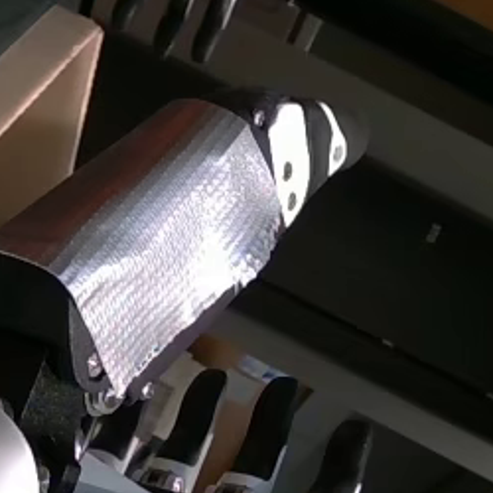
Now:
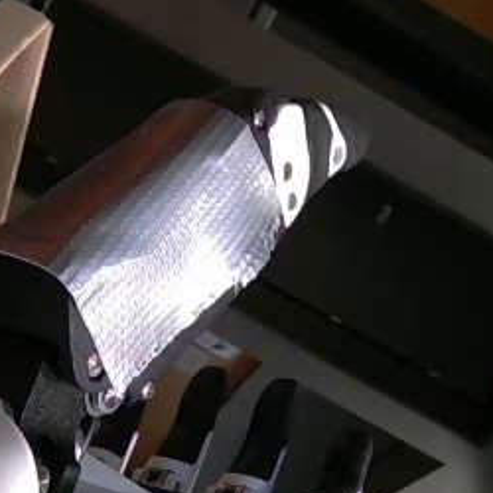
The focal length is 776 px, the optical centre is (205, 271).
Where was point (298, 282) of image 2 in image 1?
[346, 306]
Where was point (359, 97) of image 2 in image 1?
[404, 115]
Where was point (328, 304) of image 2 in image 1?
[379, 328]
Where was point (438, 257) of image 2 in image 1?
[492, 275]
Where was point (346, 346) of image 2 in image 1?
[399, 370]
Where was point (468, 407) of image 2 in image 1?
out of view
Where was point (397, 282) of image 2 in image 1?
[450, 303]
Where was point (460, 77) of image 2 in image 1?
out of view
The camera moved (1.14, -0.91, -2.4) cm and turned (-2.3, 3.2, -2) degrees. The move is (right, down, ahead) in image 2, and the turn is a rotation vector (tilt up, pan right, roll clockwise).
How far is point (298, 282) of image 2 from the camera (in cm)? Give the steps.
Same point in image 1: (346, 306)
Lens distortion: small
With the camera's turn undone = (346, 306) rotated by (2.3, -3.2, 2) degrees = (301, 279)
Disparity in x = 301 - 298 = 3 px, too small to triangulate
Depth ~ 286.9 cm
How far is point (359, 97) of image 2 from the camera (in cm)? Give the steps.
Same point in image 1: (404, 115)
Lens distortion: small
With the camera's turn undone = (404, 115) rotated by (2.3, -3.2, 2) degrees = (366, 91)
Disparity in x = 366 - 359 = 7 px, too small to triangulate
Depth ~ 200.7 cm
